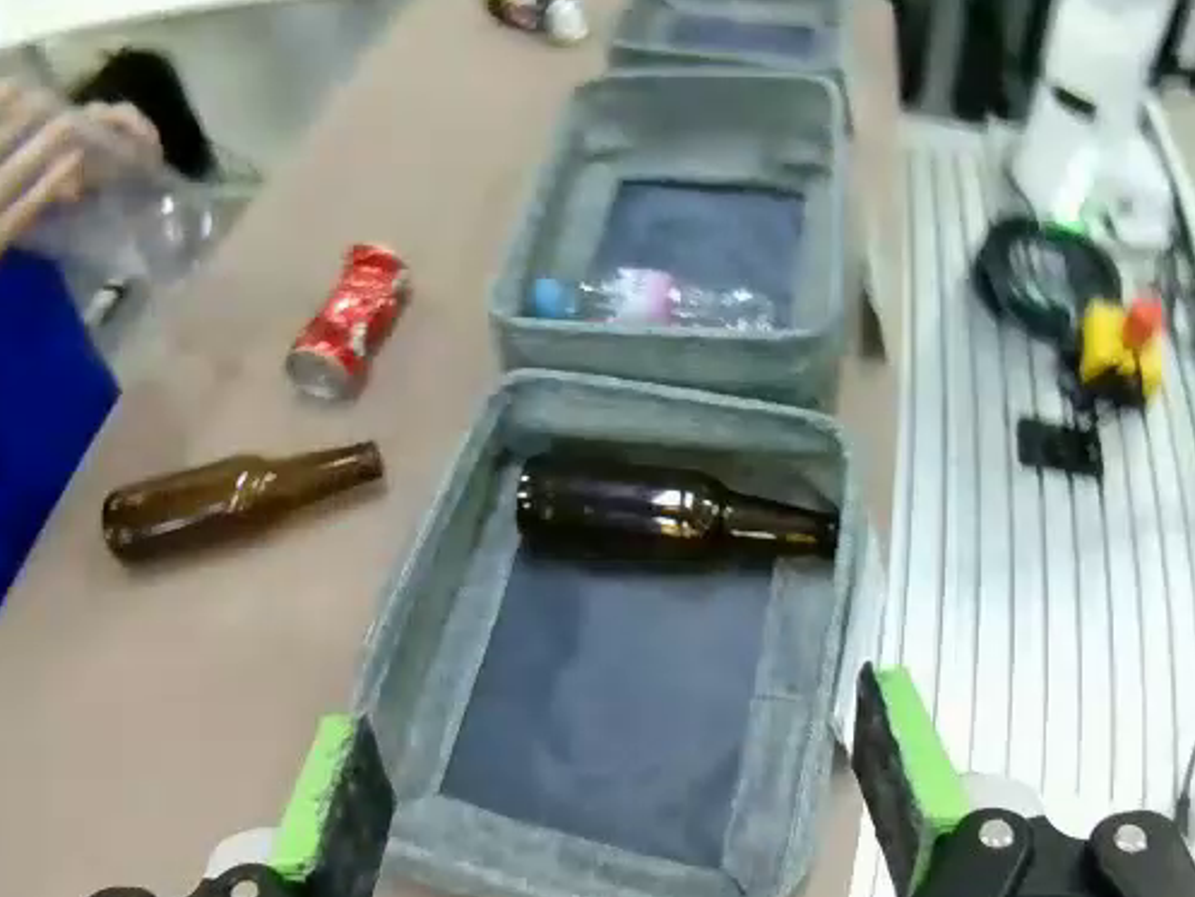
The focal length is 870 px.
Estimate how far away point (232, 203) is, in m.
2.311
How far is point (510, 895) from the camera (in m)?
0.359
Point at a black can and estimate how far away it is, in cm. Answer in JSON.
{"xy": [534, 6], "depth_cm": 86.6}
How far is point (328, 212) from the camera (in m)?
0.754
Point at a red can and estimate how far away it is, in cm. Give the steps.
Pixel: (347, 323)
Endpoints: (320, 308), (384, 342)
Span in pixels = sqrt((384 - 320)^2 + (342 - 308)^2) = 72 px
Physical span: about 5.5 cm
Distance from the camera = focal length * physical span / span in pixels = 870 * 5.5 / 72 = 66.5 cm
